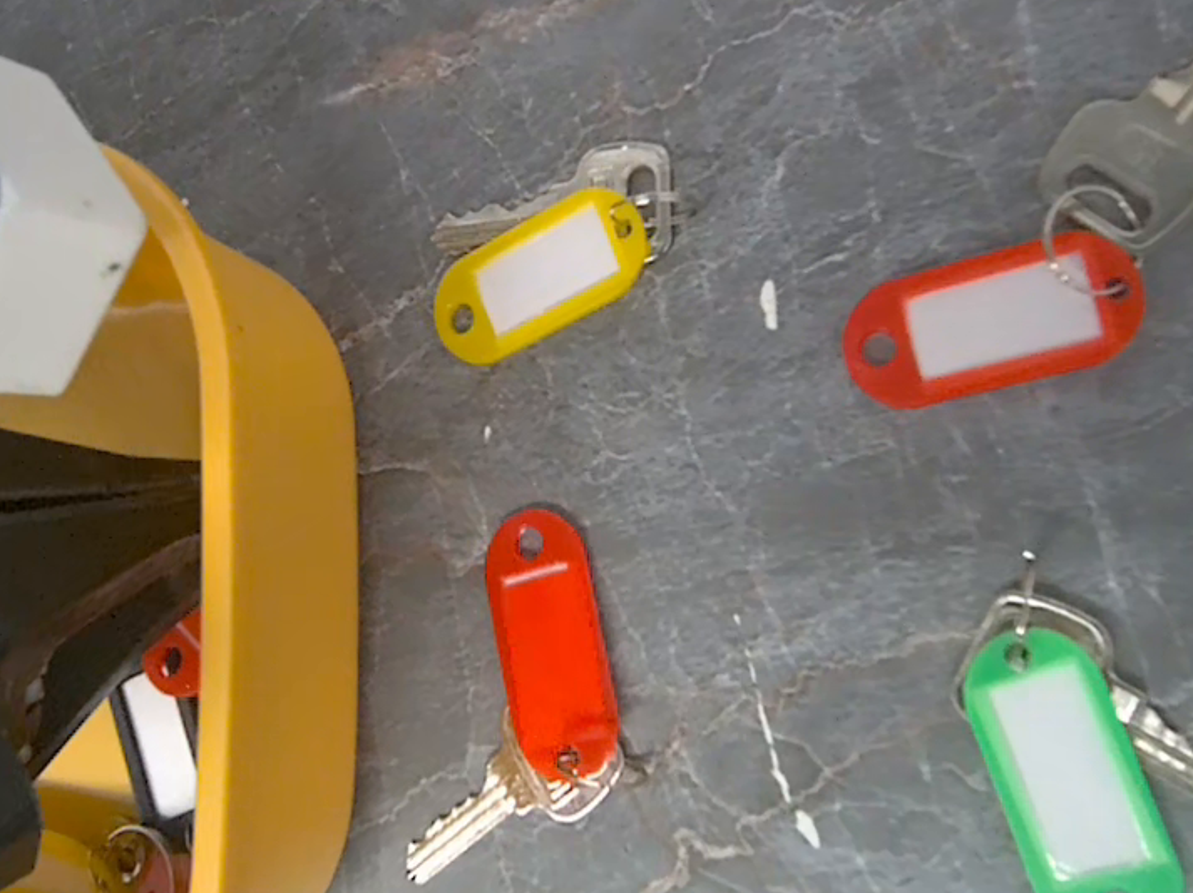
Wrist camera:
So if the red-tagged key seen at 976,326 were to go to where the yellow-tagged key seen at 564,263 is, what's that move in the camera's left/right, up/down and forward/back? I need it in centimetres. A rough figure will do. Left by 7 centimetres, up by 1 centimetre and forward by 3 centimetres.
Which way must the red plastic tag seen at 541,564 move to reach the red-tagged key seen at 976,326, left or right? Right.
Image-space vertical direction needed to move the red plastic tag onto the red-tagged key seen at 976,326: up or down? Up.
